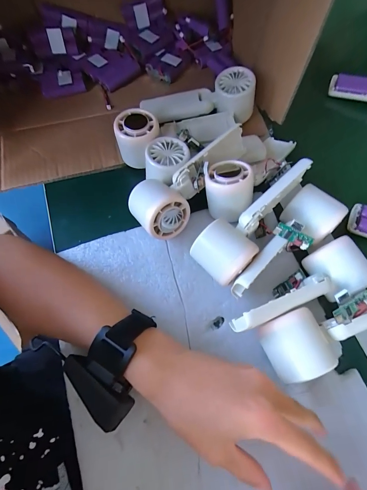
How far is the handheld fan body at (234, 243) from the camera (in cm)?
29.9
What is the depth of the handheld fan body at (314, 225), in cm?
28.8
